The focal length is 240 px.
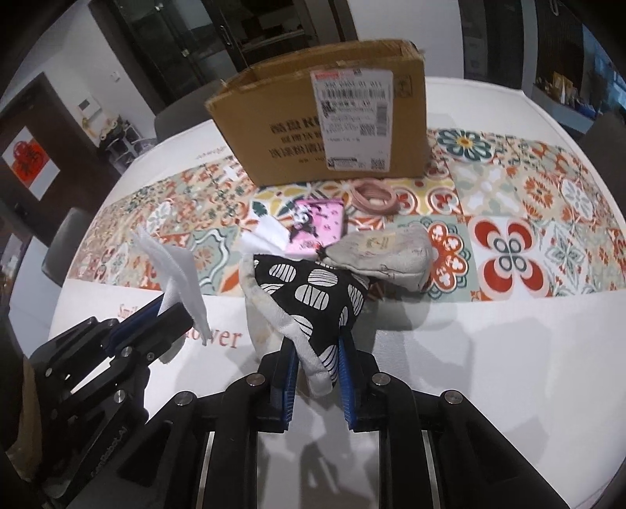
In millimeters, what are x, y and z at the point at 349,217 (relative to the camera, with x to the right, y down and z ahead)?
(35, -56, 255)

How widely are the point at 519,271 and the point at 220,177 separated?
452 millimetres

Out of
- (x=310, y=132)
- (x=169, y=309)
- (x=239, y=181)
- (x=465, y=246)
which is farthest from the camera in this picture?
(x=239, y=181)

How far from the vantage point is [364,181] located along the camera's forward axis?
24.9 centimetres

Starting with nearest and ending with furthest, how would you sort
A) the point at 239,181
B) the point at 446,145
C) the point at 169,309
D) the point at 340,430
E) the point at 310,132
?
the point at 169,309, the point at 340,430, the point at 310,132, the point at 446,145, the point at 239,181

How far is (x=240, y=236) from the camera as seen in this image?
287 millimetres

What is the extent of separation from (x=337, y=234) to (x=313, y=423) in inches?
6.50

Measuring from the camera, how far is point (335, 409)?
16.9 cm

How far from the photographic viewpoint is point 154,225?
37.8 cm

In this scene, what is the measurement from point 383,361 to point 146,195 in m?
0.612

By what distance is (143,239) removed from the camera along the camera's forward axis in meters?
0.100

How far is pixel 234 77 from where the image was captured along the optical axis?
0.237 meters

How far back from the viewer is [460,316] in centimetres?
17.6

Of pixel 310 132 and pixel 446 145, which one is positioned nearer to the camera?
pixel 310 132

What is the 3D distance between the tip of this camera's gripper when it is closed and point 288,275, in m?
0.037

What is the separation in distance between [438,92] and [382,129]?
0.357 m

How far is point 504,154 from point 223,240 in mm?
419

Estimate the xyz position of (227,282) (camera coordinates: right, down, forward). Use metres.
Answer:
(-0.101, 0.014, 0.259)

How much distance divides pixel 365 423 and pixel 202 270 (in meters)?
0.272

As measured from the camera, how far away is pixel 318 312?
0.118 meters

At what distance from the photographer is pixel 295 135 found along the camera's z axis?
0.758ft

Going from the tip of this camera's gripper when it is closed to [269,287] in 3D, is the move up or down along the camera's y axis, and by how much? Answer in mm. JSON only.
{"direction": "up", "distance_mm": 27}

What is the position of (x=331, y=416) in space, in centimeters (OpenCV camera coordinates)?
(1.2, 11.7, 16.7)

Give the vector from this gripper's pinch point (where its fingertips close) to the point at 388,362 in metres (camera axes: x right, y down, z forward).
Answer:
(0.056, 0.037, 0.048)

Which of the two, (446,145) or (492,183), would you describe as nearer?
(492,183)

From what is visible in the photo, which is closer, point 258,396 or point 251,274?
point 258,396

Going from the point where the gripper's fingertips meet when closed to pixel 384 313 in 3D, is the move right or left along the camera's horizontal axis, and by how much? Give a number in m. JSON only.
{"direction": "right", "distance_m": 0.056}
